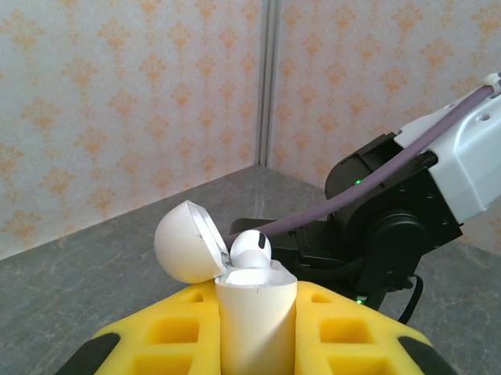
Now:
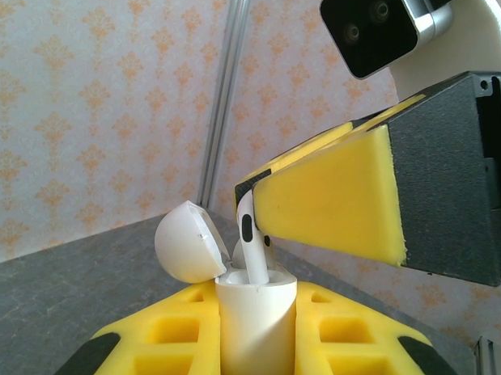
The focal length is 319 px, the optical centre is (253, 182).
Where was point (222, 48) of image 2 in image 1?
[263, 4]
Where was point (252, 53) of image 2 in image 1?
[293, 4]
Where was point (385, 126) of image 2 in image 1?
moved
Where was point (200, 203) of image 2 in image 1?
[258, 163]
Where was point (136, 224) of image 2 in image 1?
[202, 185]
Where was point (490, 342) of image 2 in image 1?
out of view
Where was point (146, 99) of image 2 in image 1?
[197, 67]
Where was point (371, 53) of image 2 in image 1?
moved
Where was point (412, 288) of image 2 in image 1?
[484, 223]
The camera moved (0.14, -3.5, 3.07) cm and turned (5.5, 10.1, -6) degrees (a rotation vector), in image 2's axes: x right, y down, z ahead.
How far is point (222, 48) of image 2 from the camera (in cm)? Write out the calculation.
In image 1: (263, 4)
Lens distortion: small
Without the rotation = (263, 4) rotated by (-5.5, -10.1, 6) degrees = (224, 40)
Shift in y = 40 − 48 = -8 px, too small to triangulate
Estimated depth ≈ 81.6 cm
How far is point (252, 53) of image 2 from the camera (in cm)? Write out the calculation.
In image 1: (293, 4)
Lens distortion: small
Without the rotation = (293, 4) rotated by (-5.5, -10.1, 6) degrees = (252, 46)
Shift in y = 46 − 53 = -7 px, too small to triangulate
Estimated depth ≈ 80.5 cm
